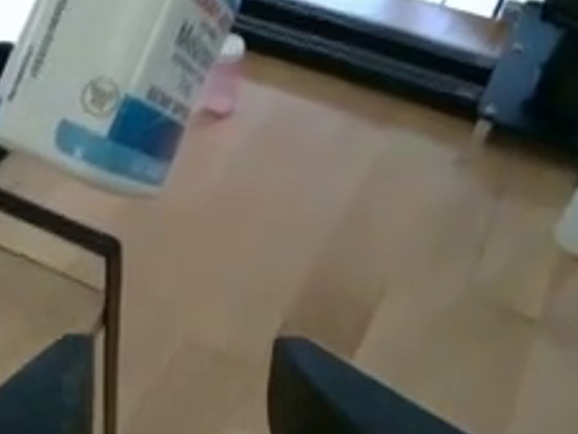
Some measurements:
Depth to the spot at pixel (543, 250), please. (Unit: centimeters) 64.0
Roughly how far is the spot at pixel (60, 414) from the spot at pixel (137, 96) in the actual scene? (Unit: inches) 5.1
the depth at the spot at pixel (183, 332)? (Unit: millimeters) 523
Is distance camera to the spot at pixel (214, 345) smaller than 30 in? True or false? True.
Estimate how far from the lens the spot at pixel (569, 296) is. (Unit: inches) 23.9
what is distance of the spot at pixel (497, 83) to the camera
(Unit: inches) 28.6
